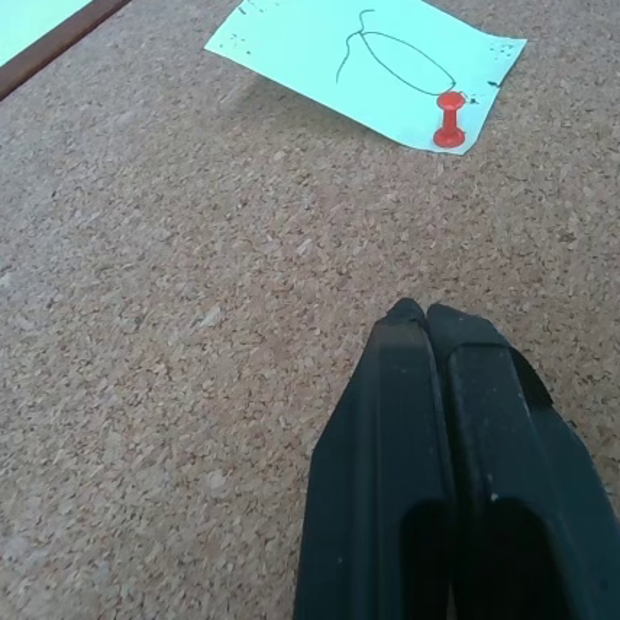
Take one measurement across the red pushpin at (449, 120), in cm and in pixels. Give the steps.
Real size ≈ 1.3 cm
Edge pixels: (449, 91), (449, 147)
Size in pixels = 147 - 91 = 56 px
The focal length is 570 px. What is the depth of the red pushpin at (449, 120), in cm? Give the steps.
Depth = focal length × real size / size in pixels = 570 × 1.3 / 56 = 13.2 cm
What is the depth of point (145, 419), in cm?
10.7
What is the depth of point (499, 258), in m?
0.12
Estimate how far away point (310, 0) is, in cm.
16.1
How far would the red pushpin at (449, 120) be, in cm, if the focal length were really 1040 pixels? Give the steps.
Depth = focal length × real size / size in pixels = 1040 × 1.3 / 56 = 24.1 cm
